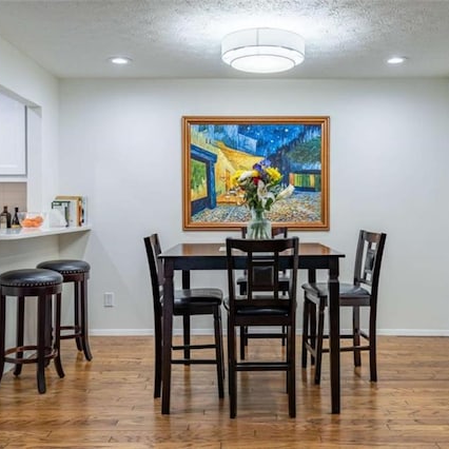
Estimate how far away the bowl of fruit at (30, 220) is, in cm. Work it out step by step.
Edge pixels: (20, 220), (44, 220)
Actual span: about 16.8 cm
Span in the image = 44 - 20 = 24 px
Focal length: about 520 px
Depth = focal length * actual span / span in the image = 520 * 16.8 / 24 = 364.0 cm
